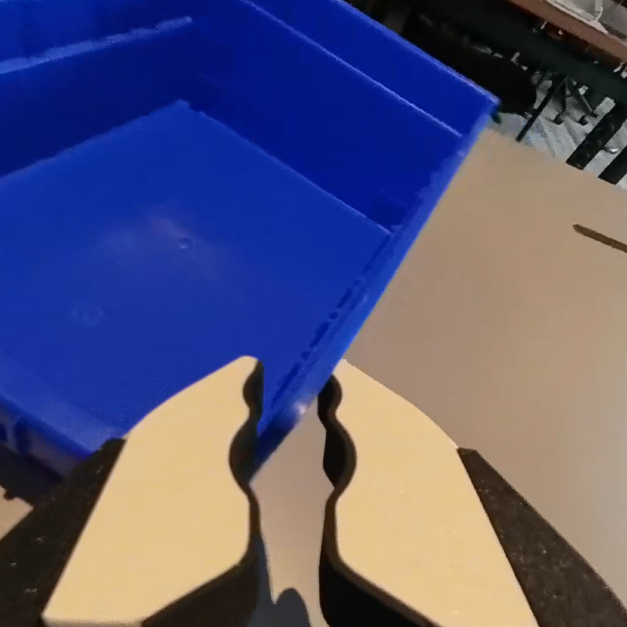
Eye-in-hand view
Prompt: Quick one: depth of the spot at pixel column 90, row 421? Reply in plain English.
Response: 0.130 m, roughly.

Prompt: the depth at the spot at pixel column 481, row 64? Reply in plain English.
Response: Estimated at 2.074 m.

Prompt: Which sits closer to the camera, the spot at pixel column 109, row 269 or the spot at pixel column 107, row 623, in this frame? Reply in plain English.
Response: The spot at pixel column 107, row 623 sits closer.

Prompt: Compute the depth of the spot at pixel column 615, row 16 in camera coordinates. Reply in plain English.
Response: Depth: 1.943 m.

Prompt: The spot at pixel column 185, row 450 is how far from the camera? Reply in plain English.
Response: Around 0.086 m.

Prompt: What distance separates the spot at pixel column 582, row 190 from the camera? Reply in plain English.
Response: It's about 0.678 m away.

